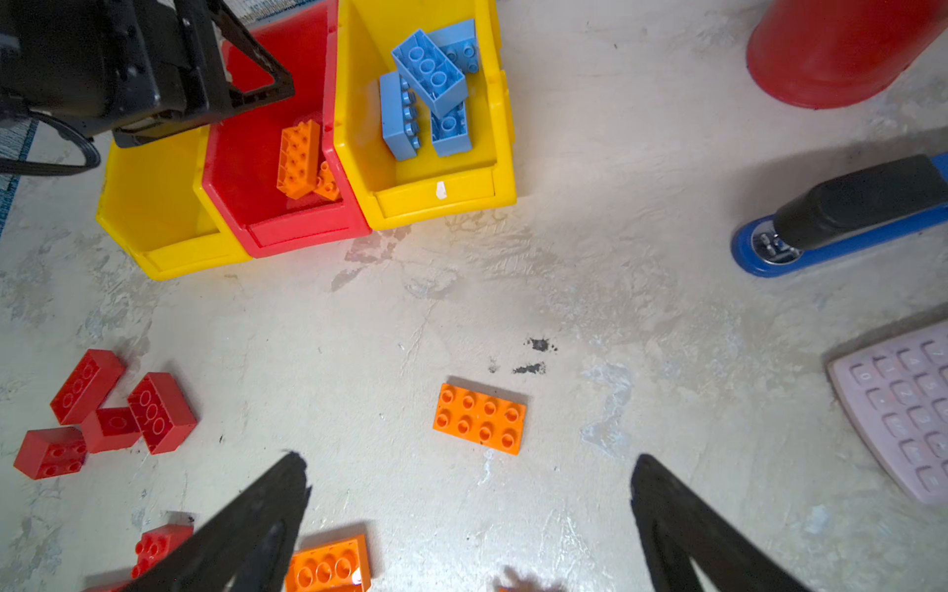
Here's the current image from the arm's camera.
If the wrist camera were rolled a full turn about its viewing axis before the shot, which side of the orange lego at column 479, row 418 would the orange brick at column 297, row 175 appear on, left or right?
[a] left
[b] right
a
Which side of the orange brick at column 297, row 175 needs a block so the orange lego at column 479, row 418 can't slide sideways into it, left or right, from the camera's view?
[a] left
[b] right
b
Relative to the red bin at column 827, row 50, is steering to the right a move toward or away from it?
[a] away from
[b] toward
b
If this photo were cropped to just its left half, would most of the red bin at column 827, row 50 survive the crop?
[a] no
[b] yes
a
